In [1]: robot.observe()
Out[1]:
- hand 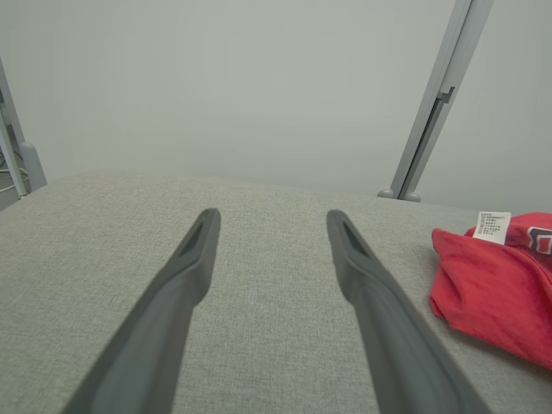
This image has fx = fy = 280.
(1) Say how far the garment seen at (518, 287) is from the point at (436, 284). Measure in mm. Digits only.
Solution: 60
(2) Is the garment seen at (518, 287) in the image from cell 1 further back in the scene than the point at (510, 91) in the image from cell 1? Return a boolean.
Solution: False
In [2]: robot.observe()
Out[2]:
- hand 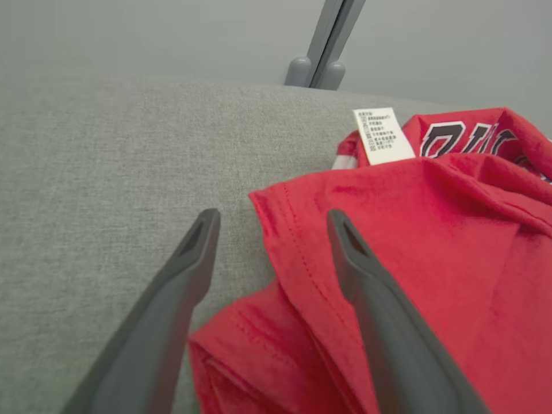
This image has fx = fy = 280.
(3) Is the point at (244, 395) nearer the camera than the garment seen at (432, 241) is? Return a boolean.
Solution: True
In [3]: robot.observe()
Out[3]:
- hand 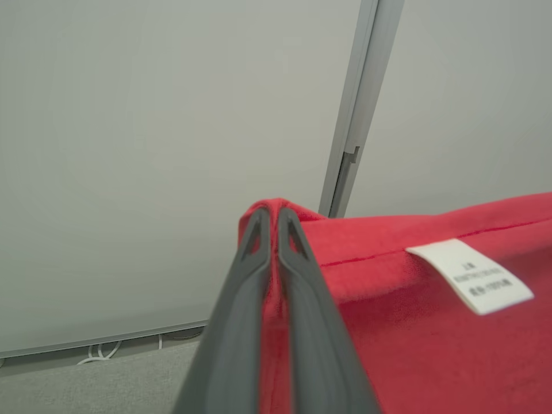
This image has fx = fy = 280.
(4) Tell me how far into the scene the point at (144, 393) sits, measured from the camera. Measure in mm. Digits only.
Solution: 286
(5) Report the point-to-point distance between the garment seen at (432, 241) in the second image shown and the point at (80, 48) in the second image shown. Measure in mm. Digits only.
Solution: 566
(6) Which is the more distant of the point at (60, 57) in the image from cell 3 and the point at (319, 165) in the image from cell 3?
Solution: point at (319, 165) in the image from cell 3
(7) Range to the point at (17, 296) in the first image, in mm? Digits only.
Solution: 221
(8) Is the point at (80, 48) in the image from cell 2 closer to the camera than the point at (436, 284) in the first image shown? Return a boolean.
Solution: False
